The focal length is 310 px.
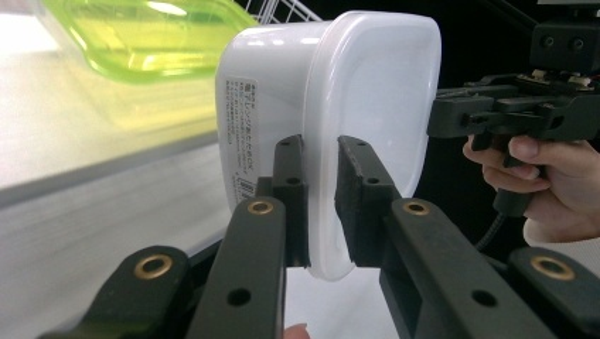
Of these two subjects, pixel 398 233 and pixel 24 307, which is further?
pixel 24 307

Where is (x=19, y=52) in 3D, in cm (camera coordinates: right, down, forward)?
(-18.0, -7.5, 19.6)

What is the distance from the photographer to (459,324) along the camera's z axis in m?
0.05

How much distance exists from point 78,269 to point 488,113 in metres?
0.37

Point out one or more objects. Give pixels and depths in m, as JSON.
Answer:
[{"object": "container", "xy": [333, 99], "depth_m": 0.107}]

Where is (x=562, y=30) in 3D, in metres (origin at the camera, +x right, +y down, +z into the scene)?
(0.175, -0.093, 0.204)

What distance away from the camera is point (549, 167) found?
22.4 centimetres

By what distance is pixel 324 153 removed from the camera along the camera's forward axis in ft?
0.36

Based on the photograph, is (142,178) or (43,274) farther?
(142,178)

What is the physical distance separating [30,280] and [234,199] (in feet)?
0.77

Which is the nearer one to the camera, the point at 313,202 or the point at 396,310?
the point at 396,310

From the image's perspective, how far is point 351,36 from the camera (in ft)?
0.36

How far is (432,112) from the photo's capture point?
0.20 meters

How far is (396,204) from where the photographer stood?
7.7 centimetres

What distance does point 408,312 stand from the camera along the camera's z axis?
0.07 metres

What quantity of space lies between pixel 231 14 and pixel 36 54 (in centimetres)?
14.3

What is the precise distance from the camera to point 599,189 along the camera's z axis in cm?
21.4

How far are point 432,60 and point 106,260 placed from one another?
1.116ft
